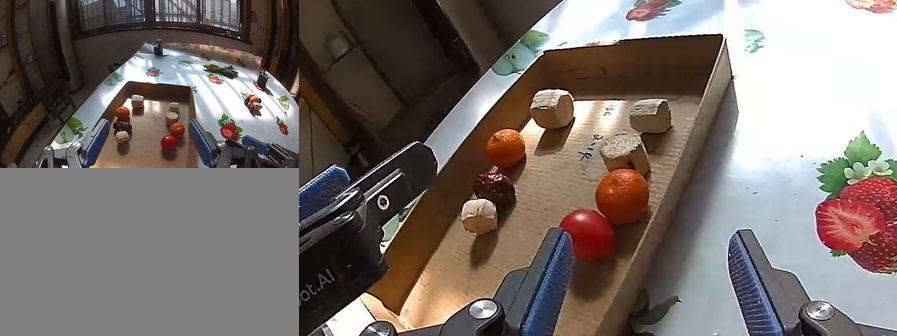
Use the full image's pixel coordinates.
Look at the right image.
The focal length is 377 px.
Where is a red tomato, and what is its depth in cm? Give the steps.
Location: (588, 234)
Edge pixels: (576, 209), (602, 257)
Size in the image = √((602 − 576)² + (257 − 209)²) = 55 px
True size ≈ 3.2 cm
Distance = focal length × true size ÷ size in the image = 377 × 3.2 ÷ 55 = 21.9 cm
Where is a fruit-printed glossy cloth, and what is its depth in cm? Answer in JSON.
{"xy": [869, 225], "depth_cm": 17.5}
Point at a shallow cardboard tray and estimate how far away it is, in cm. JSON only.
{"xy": [715, 90], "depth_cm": 26.3}
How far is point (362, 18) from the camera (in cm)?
142.9
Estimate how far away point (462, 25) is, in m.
1.718
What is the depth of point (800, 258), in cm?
17.8
